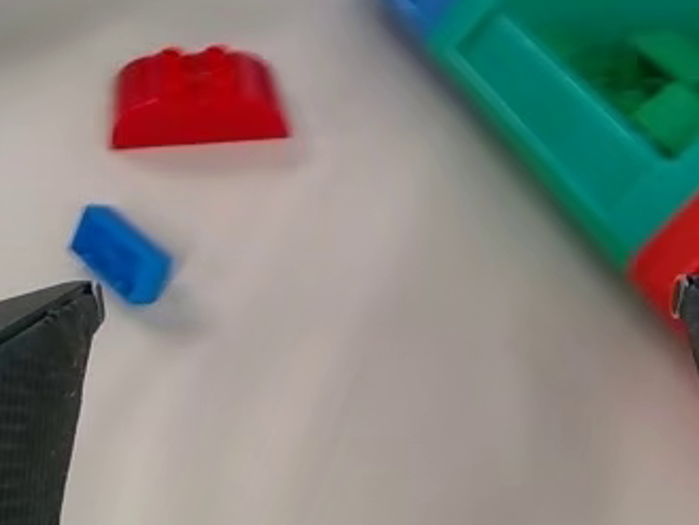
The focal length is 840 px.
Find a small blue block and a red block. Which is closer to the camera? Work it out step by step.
Small blue block: at (113, 247), depth ~ 23.6 cm
Red block: at (211, 96), depth ~ 28.8 cm
Comparison: 23.6 < 28.8
Closer to the camera: small blue block
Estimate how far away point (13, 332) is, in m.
0.08
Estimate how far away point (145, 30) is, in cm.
35.1
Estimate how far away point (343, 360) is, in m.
0.23
